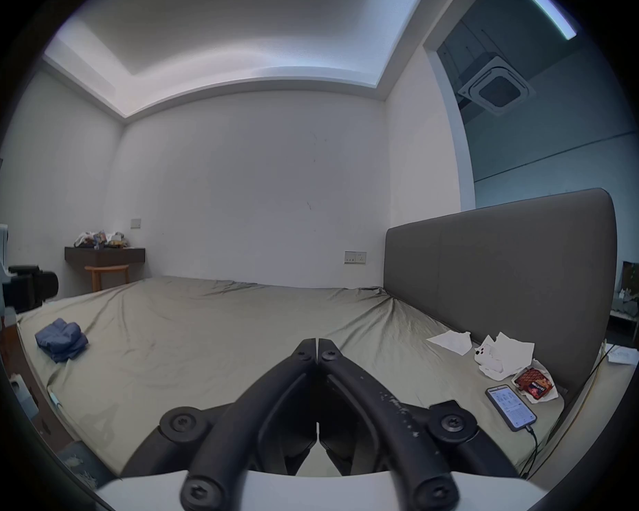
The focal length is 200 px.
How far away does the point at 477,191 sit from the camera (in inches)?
161.23

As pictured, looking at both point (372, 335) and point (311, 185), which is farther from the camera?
point (311, 185)

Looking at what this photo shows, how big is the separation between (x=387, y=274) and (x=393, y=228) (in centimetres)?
35.2

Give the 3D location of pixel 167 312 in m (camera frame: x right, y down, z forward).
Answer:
(-0.696, 0.259, 0.697)

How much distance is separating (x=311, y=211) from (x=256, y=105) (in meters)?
1.23

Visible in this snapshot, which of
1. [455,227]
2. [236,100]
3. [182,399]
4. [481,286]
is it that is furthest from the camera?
[236,100]

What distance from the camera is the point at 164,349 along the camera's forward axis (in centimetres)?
42.7

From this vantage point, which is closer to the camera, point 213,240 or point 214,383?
point 214,383

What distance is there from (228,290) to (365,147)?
160.8cm

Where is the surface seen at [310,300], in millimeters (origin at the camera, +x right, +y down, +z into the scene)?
(-57, 273, 1176)

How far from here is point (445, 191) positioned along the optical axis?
84.5 cm

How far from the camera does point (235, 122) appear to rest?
1460mm

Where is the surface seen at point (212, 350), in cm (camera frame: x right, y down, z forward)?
(-32.3, 28.8, 48.9)

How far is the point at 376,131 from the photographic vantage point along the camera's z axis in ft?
5.05

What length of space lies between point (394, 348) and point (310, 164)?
1.46 metres

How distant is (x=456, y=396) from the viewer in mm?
299

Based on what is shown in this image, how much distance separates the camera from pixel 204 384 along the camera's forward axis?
336mm

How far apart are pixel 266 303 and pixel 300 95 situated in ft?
6.23

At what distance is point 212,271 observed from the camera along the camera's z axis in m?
1.49

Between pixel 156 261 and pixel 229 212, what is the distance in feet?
3.03

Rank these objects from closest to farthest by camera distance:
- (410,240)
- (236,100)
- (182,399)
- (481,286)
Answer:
(182,399), (481,286), (410,240), (236,100)

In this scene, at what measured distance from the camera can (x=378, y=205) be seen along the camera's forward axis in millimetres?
1562

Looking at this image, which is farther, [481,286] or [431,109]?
[431,109]
